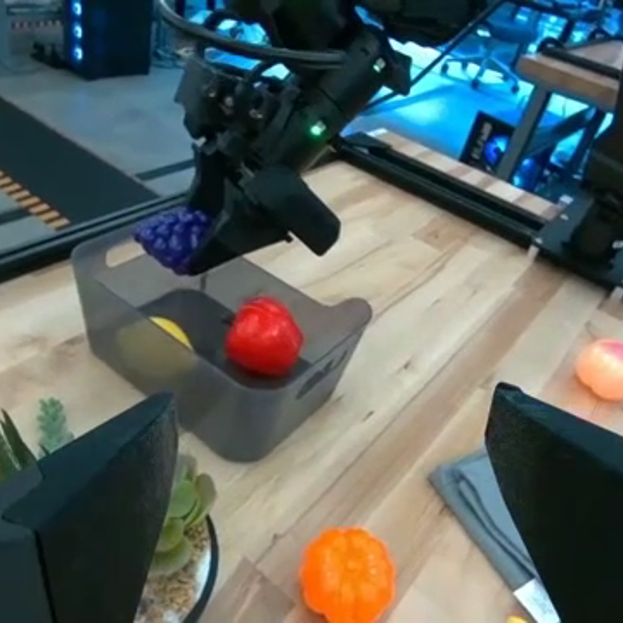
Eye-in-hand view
width across the red fruit	2.3 in.
